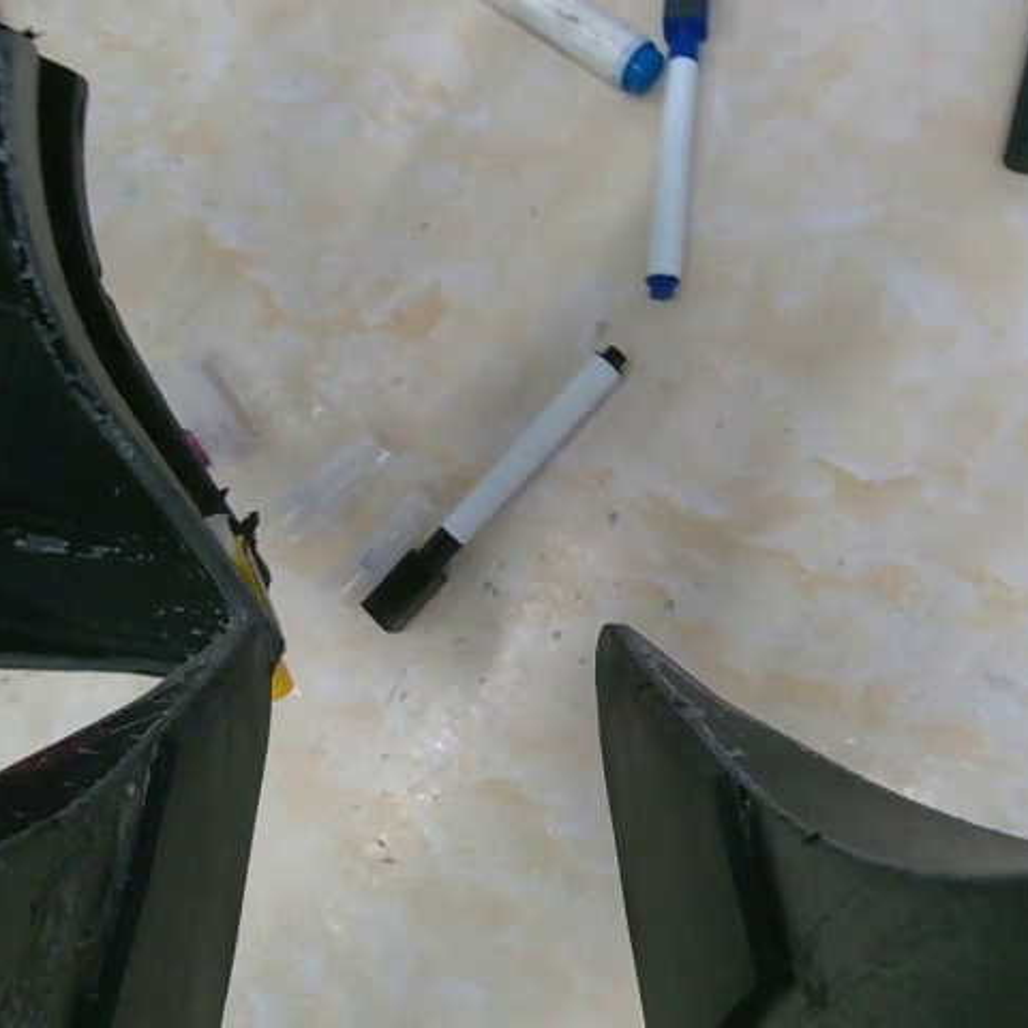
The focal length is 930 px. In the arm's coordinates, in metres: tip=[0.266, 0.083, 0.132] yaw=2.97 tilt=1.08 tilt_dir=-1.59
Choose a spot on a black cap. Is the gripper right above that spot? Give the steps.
Black cap: at (410, 583)
Where the gripper would land: (556, 670)
Error right in the image ≈ -0.041 m
Error up in the image ≈ 0.024 m
Image right, in the arm's axes = (cos(yaw), sin(yaw)) = (cos(2.97), sin(2.97)) = (-0.985, 0.171)
Image up, in the arm's axes = (-sin(yaw), cos(yaw)) = (-0.171, -0.985)
Move = error right · image right + error up · image up = -0.041 · (-0.985, 0.171) + 0.024 · (-0.171, -0.985) = (0.036, -0.031) m
Goal = tip + move = (0.266, 0.083) + (0.036, -0.031) = (0.302, 0.052) m
Distance to move = √(0.036² + (-0.031)²) = 0.048 m
Lined up (within 0.02 m)? 0.048 ≥ 0.02, so no
